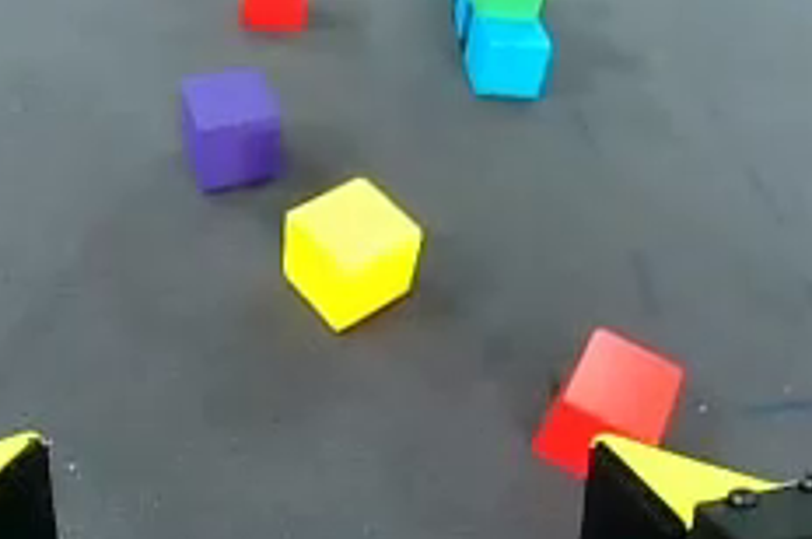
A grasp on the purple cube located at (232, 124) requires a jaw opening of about thirty-two millimetres.
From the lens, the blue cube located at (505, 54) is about three hundred seventeen millimetres away.
